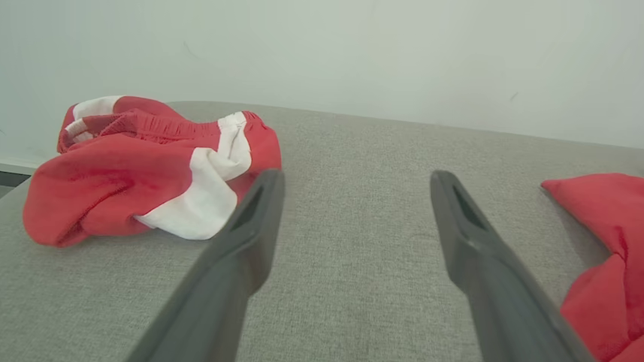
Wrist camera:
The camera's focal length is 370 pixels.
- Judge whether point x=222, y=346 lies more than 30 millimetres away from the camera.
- Yes.
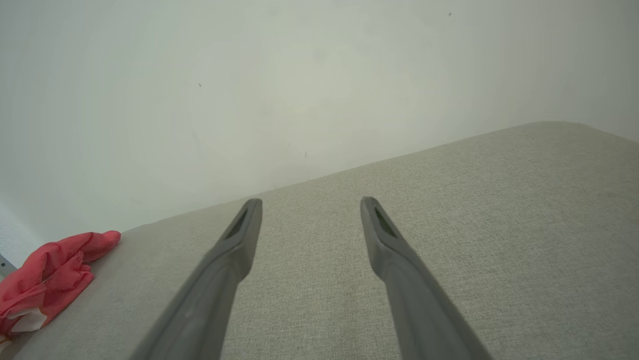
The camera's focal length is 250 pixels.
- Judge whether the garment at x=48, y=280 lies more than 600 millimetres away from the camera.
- No.
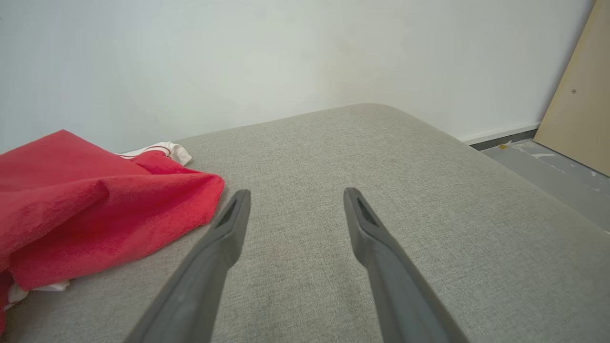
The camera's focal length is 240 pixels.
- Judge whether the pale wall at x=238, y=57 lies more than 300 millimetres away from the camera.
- Yes.
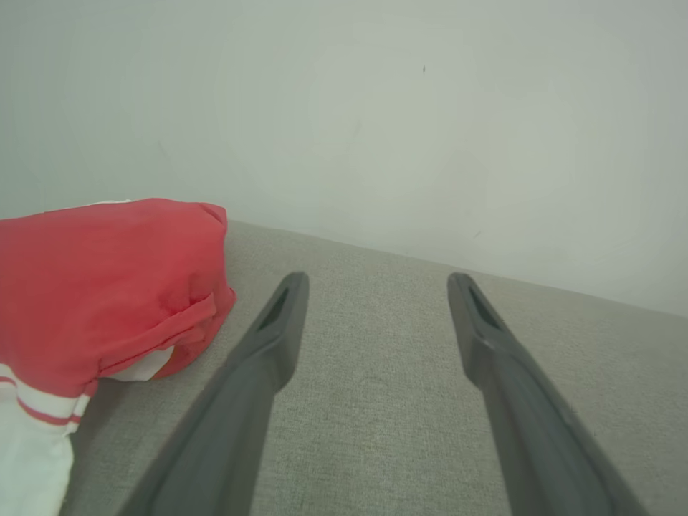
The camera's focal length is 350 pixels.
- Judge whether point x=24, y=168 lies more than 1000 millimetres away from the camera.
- No.
